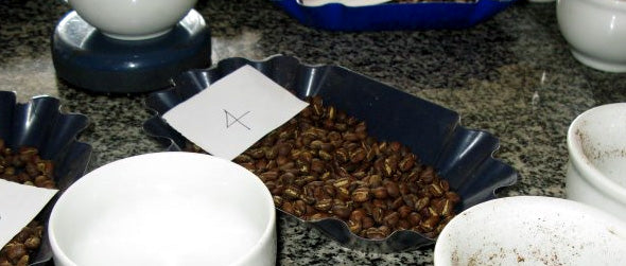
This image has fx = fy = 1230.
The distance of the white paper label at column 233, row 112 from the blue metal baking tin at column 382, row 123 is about 9 centimeters.
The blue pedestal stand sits 74 centimeters from the camera.
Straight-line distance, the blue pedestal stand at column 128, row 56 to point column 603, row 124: 28 centimeters.
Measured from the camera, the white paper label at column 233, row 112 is 71 centimeters away.
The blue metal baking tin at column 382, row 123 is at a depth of 70 centimeters.
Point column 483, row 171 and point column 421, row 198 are 4 centimeters apart.
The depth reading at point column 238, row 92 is 72 centimeters.
